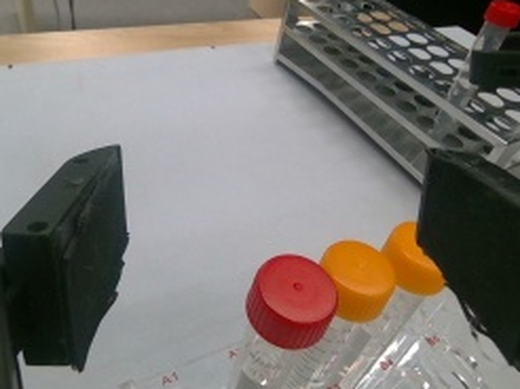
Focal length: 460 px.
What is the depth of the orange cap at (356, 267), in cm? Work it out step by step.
Physical size ≈ 2.1 cm
Opposite edges: (348, 241), (373, 317)
Apparent size = √((373 - 348)² + (317 - 241)²) = 80 px
Distance from the camera = focal length · physical size / apparent size = 460 · 2.1 / 80 = 12.1 cm
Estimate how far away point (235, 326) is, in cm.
24.3
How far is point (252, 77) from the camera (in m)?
0.452
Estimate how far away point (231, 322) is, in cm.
24.4
